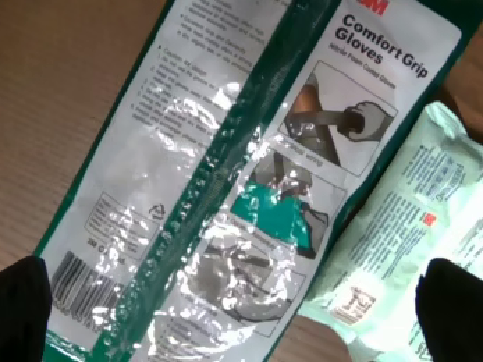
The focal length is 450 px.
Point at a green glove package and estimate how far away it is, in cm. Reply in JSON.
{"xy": [330, 2], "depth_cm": 21.1}
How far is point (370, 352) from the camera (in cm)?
23.2
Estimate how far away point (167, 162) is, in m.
0.226
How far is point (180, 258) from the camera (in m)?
0.230
